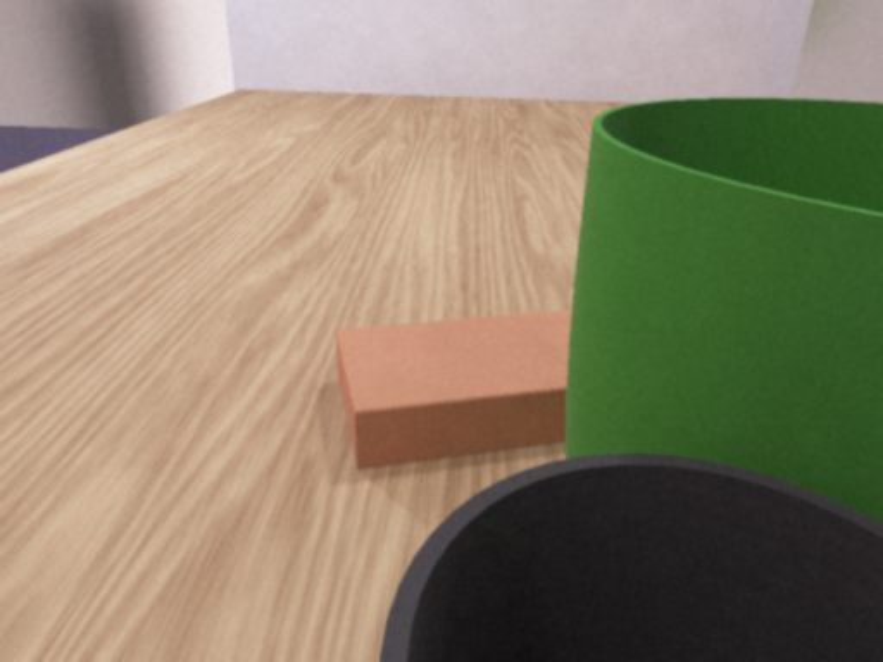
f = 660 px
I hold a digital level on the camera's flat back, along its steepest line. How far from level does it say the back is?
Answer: ~63°.
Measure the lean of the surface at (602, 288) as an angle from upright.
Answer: ~1°.
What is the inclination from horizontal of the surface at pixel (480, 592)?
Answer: ~89°.
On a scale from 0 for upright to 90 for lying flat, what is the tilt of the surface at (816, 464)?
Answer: ~2°.
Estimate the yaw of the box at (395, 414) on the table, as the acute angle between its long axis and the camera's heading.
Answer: ~75°.
